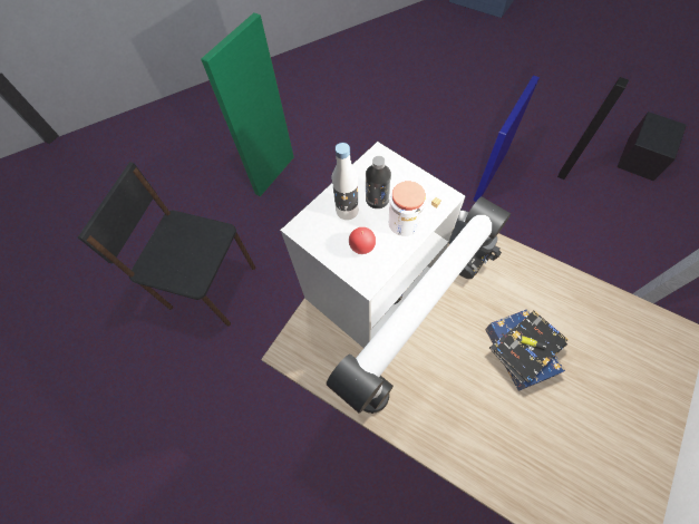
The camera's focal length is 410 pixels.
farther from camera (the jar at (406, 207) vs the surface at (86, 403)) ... surface at (86, 403)
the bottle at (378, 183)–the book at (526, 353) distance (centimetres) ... 72
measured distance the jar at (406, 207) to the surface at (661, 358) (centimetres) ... 106
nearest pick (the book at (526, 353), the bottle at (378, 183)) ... bottle
